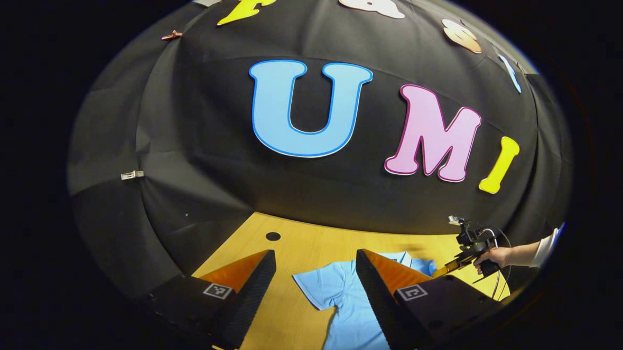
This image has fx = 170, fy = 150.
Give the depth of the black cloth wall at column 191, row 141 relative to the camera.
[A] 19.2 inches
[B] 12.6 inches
[A] 19.2 inches
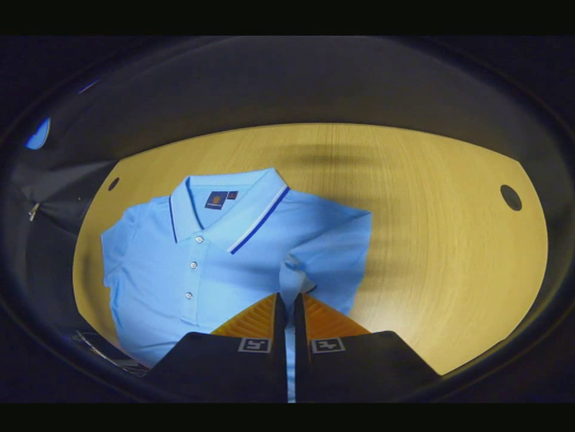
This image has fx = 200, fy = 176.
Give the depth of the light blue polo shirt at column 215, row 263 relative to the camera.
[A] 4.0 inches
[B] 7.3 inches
[B] 7.3 inches
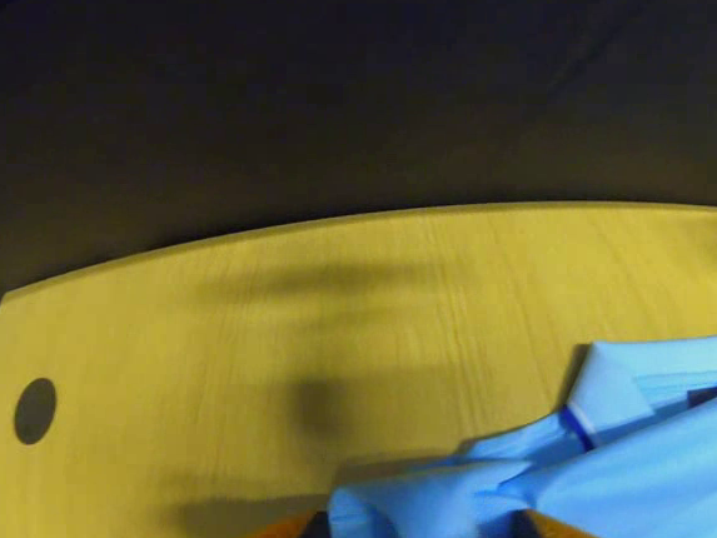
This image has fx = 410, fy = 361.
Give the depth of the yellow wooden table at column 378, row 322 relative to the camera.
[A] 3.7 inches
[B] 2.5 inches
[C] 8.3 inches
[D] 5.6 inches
[C] 8.3 inches
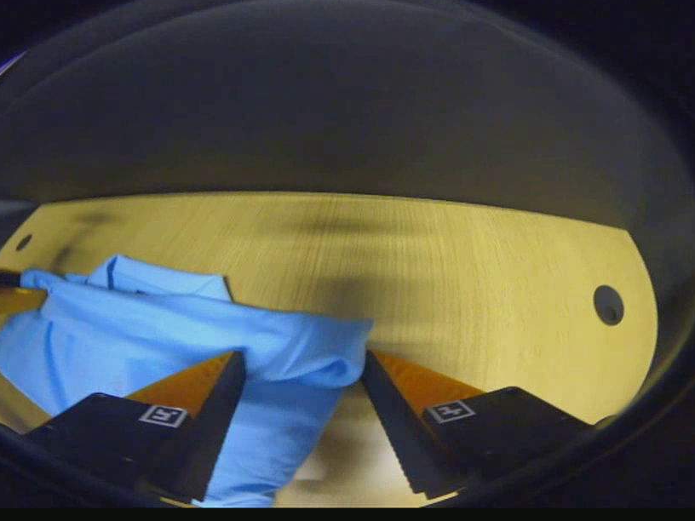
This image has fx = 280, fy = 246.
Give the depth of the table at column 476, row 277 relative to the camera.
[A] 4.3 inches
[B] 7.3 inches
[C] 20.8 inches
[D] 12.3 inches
[B] 7.3 inches
